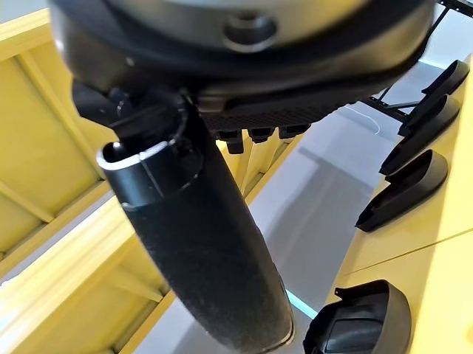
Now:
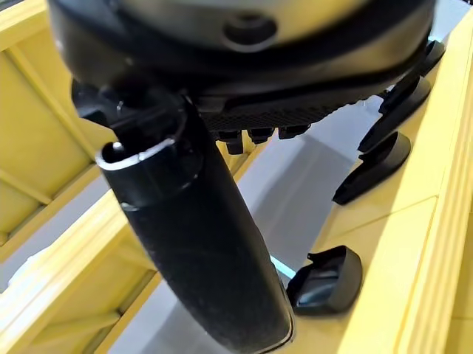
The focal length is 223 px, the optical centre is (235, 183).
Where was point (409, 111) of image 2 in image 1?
[439, 130]
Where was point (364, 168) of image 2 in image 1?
[391, 191]
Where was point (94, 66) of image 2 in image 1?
on the gripper
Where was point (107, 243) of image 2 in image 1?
[98, 267]
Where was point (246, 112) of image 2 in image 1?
on the gripper
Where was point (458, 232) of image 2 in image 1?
out of view
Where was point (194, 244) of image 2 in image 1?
on the gripper
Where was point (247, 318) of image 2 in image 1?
on the gripper
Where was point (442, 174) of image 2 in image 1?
out of view
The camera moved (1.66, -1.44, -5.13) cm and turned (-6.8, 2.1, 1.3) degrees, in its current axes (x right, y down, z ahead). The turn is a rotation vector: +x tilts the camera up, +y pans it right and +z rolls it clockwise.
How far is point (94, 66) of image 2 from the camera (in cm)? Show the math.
Match in image 1: it moves with the camera, so can't triangulate
Estimated depth ≈ 4.9 cm
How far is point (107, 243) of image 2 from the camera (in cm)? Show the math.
Match in image 1: (98, 267)
Lens distortion: small
Corrected for the turn = (98, 267) rotated by (6.8, -2.1, -1.3) degrees = (94, 243)
Parallax in x = 94 - 107 = -13 px
Pixels from centre = 94 - 235 = -141 px
Depth = (focal length · move right - pixels from centre · move ahead) / parallax = (223 · 1.66 - (-141) · (-5.13)) / (-13) = (370.18 - 723.33) / (-13) = -353.15 / (-13) = 27.2 cm
